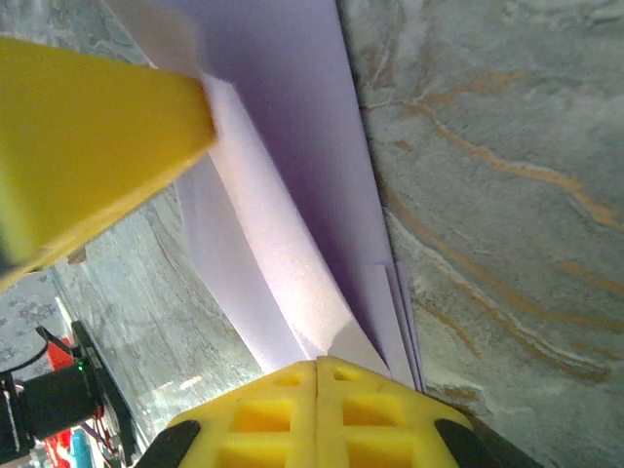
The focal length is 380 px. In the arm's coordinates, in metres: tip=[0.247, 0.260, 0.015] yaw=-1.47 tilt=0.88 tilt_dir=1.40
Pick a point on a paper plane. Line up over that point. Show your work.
Paper plane: at (292, 146)
Where the gripper would land: (329, 372)
Gap right in the picture ≈ -0.006 m
Gap up in the picture ≈ 0.055 m
Picture right, in the arm's axes = (cos(yaw), sin(yaw)) = (cos(-1.47), sin(-1.47)) = (0.101, -0.995)
Picture up, in the arm's axes = (-sin(yaw), cos(yaw)) = (0.995, 0.101)
Move = gap right · picture right + gap up · picture up = -0.006 · (0.101, -0.995) + 0.055 · (0.995, 0.101) = (0.054, 0.012) m
New position = tip + move = (0.247, 0.260) + (0.054, 0.012) = (0.301, 0.272) m
Distance to move = √(0.054² + 0.012²) = 0.055 m
Lined up already (within 0.02 m)? 0.055 ≥ 0.02, so no
